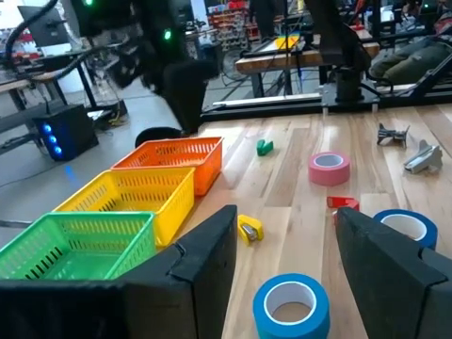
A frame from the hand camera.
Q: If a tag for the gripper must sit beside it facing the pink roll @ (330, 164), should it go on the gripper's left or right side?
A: right
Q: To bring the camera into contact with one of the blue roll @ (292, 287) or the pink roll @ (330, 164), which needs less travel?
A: the blue roll
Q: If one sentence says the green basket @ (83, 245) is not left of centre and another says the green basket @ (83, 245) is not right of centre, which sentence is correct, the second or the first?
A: the second
